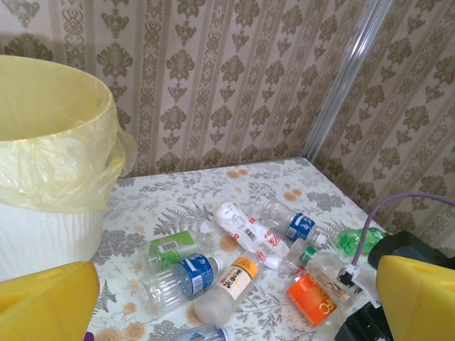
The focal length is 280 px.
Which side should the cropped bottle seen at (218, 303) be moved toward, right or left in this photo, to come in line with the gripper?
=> right
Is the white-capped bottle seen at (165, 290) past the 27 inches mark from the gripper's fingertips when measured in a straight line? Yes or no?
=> no
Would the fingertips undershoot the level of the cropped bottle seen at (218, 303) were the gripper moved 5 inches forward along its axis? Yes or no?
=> yes
